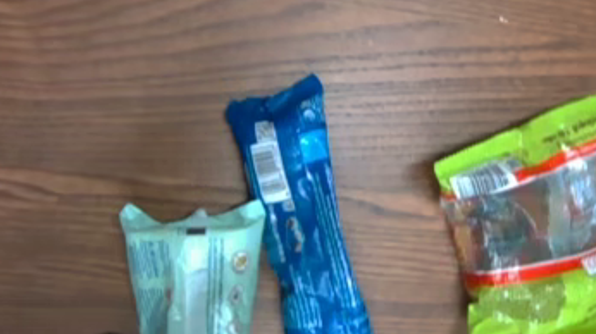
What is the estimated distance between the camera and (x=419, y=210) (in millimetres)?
371

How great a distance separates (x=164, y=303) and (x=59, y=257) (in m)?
0.074

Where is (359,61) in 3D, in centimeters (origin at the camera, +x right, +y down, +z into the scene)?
(4.1, -6.9, 36.5)

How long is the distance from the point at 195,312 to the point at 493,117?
0.229m

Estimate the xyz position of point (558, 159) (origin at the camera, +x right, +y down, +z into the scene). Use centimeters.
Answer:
(17.1, -0.5, 34.7)

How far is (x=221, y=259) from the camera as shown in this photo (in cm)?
32.6

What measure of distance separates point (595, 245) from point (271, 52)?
0.250 metres

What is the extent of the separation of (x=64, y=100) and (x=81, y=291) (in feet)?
0.372

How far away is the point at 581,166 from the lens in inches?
13.69

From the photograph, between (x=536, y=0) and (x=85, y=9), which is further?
(x=536, y=0)

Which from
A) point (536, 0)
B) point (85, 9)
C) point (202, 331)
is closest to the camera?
point (202, 331)

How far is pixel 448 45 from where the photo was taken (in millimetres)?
370

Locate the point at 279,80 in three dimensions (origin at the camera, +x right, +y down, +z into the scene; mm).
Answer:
(-10, -55, 362)

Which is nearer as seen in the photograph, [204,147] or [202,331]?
[202,331]

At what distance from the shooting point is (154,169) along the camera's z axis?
1.170 ft

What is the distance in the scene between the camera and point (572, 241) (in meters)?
0.353

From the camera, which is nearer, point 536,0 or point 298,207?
point 298,207

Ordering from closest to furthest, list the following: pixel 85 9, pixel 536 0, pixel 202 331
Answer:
1. pixel 202 331
2. pixel 85 9
3. pixel 536 0

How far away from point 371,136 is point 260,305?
0.425 feet

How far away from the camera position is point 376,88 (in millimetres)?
367

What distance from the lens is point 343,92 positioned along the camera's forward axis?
36.5cm

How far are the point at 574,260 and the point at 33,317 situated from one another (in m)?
0.338

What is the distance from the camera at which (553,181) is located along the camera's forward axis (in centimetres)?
34.0
